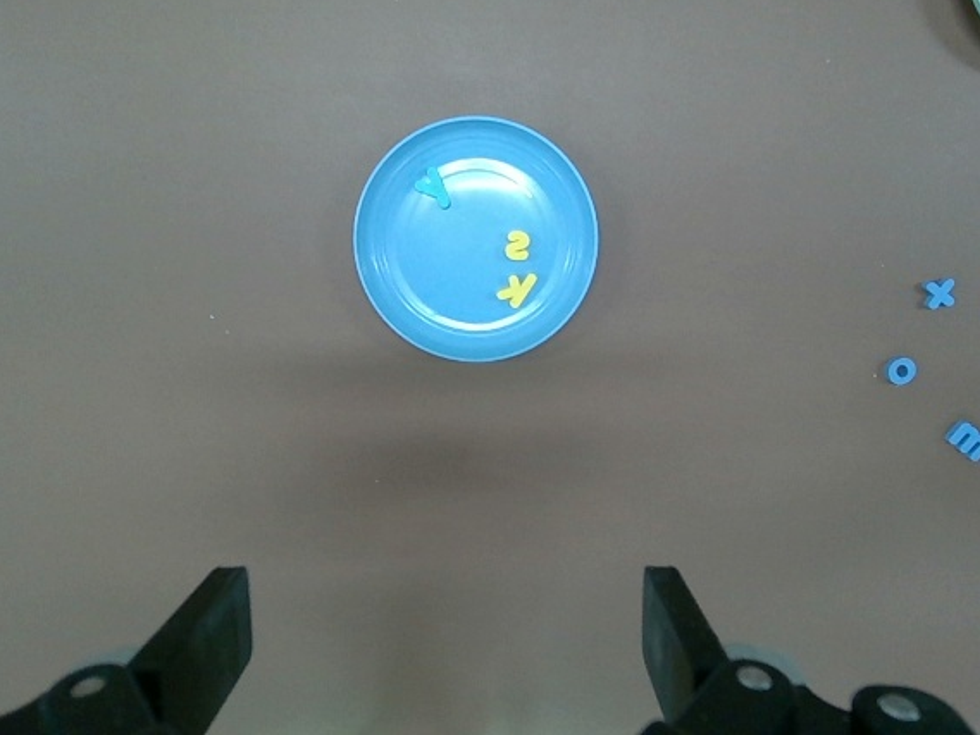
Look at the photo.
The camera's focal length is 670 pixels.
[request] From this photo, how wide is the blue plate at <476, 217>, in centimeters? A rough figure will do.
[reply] About 20 cm.
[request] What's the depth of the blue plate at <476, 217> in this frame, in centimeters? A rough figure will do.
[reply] About 55 cm.
